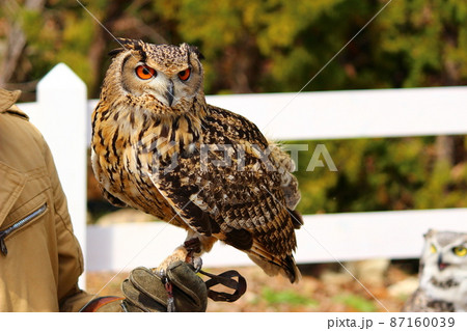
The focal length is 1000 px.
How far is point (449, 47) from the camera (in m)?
3.641
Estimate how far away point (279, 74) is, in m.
3.329
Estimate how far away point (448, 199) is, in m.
3.592
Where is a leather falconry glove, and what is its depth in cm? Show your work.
Position in the image: (157, 292)
Endpoints: (86, 306), (204, 285)
Size in pixels = √((204 − 86)² + (306 − 285)²) = 120 px
Real size ≈ 21.5 cm
Distance from the camera = focal length × real size / size in pixels = 1000 × 21.5 / 120 = 179.2 cm
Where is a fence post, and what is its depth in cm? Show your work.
Position in the image: (65, 138)
Endpoints: (55, 65), (84, 285)
Size in pixels = √((84 − 55)² + (285 − 65)²) = 222 px
Real size ≈ 55.8 cm
Distance from the camera = focal length × real size / size in pixels = 1000 × 55.8 / 222 = 251.4 cm
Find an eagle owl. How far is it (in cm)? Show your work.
Position in the image: (191, 159)
Endpoints: (108, 70), (299, 275)
Size in pixels = √((299 − 108)² + (275 − 70)²) = 280 px
Real size ≈ 49.7 cm
Distance from the camera = focal length × real size / size in pixels = 1000 × 49.7 / 280 = 177.5 cm
